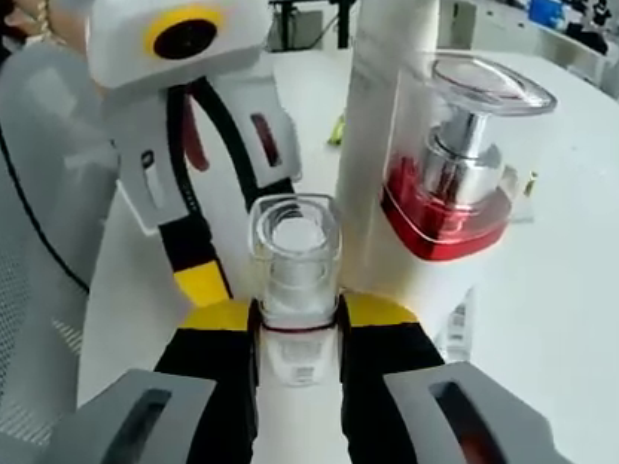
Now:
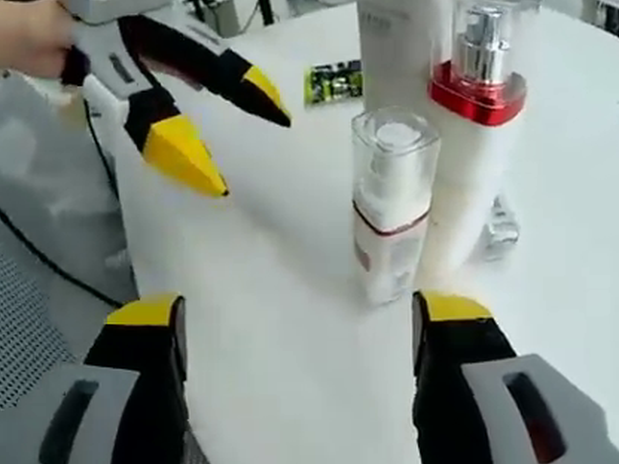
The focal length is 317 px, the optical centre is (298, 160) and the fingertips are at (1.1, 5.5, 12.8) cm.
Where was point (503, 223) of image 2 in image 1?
[456, 348]
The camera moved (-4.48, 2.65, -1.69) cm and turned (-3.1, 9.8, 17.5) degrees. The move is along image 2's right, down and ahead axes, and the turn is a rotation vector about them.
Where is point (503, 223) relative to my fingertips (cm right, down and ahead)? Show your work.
Same point in image 1: (456, 348)
Lens distortion: significant, but it mostly cancels in the depth
Without the rotation = (456, 348) rotated by (3.1, -9.8, -17.5) degrees = (431, 270)
Disparity in x = 431 - 503 = -72 px
Pixels from centre = 431 - 298 = 133 px
Depth = (focal length * move right - pixels from centre * move ahead) / disparity = (317 * (-4.48) - 133 * (-1.69)) / (-72) = (-1420.16 - (-224.77)) / (-72) = -1195.39 / (-72) = 16.6 cm
Right of the camera ~ 12.9 cm
Down from the camera ~ 4.0 cm
Offset = (right, down, depth) - fingertips = (12.9, 4.0, 16.6) - (1.1, 5.5, 12.8) = (11.8, -1.5, 3.8) cm
If I closed now, would that point be between the fingertips? no
